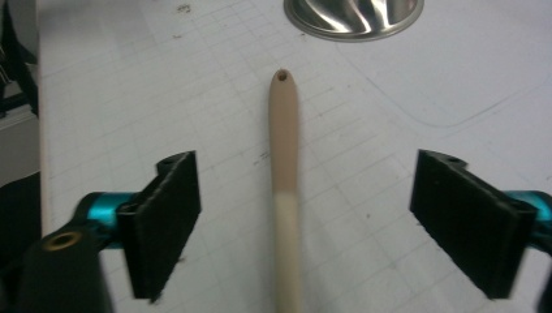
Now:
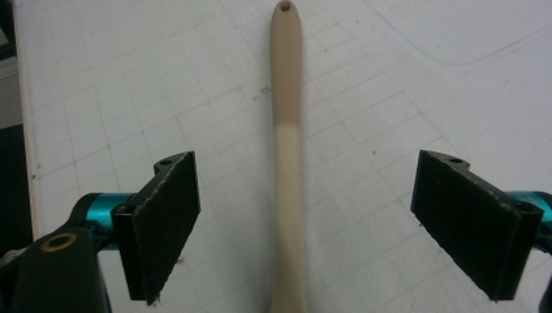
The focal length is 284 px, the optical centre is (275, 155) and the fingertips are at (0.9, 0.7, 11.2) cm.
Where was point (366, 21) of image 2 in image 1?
[357, 86]
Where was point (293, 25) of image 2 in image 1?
[290, 93]
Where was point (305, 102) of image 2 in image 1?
[302, 164]
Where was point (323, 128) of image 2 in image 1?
[319, 192]
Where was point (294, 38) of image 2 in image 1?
[291, 105]
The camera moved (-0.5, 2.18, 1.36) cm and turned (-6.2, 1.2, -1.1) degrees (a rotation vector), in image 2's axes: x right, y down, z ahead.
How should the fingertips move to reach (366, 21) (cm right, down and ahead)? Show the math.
Same point in image 1: (357, 86)
Lens distortion: small
With the camera's turn undone = (357, 86) rotated by (6.2, -1.2, 1.1) degrees = (355, 55)
Shift in y = 55 - 21 = 34 px
Pixels from centre = 55 - 155 = -100 px
Depth = (focal length * move down - pixels from centre * move ahead) / shift = (284 * 2.18 - (-100) * 1.36) / 34 = (619.12 - (-136)) / 34 = 755.12 / 34 = 22.2 cm
Right of the camera = (x - centre x) * depth / focal length = (366 - 275) * 22.2 / 284 = 7.1 cm
Down from the camera = (y - centre y) * depth / focal length = (21 - 155) * 22.2 / 284 = -10.5 cm
From the fingertips = (right, down, depth) - fingertips = (7.1, -10.5, 22.2) - (0.9, 0.7, 11.2) = (6.2, -11.2, 11.0) cm
Between the fingers? no
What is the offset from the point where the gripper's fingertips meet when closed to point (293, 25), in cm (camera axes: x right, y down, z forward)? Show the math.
Same point in image 1: (290, 93)
Lens distortion: small
With the camera's turn undone = (290, 93) rotated by (6.2, -1.2, 1.1) degrees = (286, 60)
Shift in y = 60 - 25 = 35 px
Pixels from centre = 60 - 155 = -95 px
Depth = (focal length * move down - pixels from centre * move ahead) / shift = (284 * 2.18 - (-95) * 1.36) / 35 = (619.12 - (-129.2)) / 35 = 748.32 / 35 = 21.4 cm
Right of the camera = (x - centre x) * depth / focal length = (293 - 275) * 21.4 / 284 = 1.4 cm
Down from the camera = (y - centre y) * depth / focal length = (25 - 155) * 21.4 / 284 = -9.8 cm
From the fingertips = (right, down, depth) - fingertips = (1.4, -9.8, 21.4) - (0.9, 0.7, 11.2) = (0.5, -10.5, 10.2) cm
Between the fingers? no
